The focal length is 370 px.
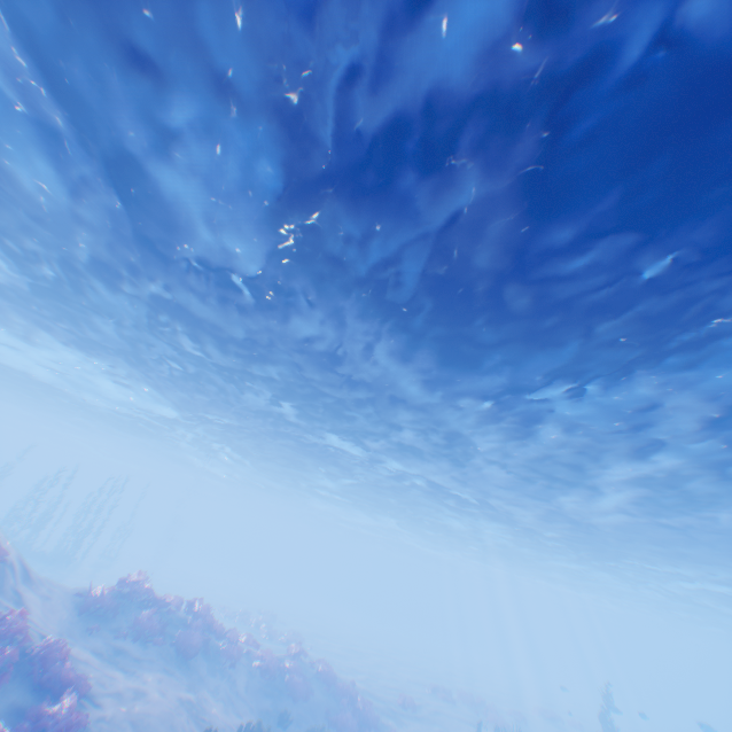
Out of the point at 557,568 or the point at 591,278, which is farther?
the point at 557,568

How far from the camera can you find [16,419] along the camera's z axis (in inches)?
2433

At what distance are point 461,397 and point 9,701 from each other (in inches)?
597

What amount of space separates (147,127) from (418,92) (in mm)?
5873

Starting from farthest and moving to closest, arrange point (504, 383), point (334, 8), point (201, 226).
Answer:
point (504, 383) → point (201, 226) → point (334, 8)

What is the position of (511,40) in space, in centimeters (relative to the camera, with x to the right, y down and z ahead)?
(203, -454, 513)

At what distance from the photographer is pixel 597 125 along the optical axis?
5.69 meters

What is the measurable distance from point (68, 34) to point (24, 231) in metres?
8.66

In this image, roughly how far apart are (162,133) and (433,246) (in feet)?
20.8

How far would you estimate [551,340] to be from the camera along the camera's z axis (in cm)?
1008

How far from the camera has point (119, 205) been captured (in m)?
10.2

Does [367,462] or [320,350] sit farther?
[367,462]

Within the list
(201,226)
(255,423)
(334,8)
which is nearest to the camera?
(334,8)

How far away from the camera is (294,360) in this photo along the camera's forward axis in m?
15.4

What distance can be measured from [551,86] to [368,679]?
3337 centimetres

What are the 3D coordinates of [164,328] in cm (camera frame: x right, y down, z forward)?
(-883, -164, 1609)

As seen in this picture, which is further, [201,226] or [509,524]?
[509,524]

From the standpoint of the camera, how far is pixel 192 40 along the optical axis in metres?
6.20

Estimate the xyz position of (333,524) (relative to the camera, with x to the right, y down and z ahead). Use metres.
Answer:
(-6.17, 29.91, 69.13)

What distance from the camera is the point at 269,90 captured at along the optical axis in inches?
257

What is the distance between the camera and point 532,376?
38.6 feet

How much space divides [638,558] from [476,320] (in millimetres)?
29774

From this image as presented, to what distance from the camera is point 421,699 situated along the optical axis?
25300 millimetres
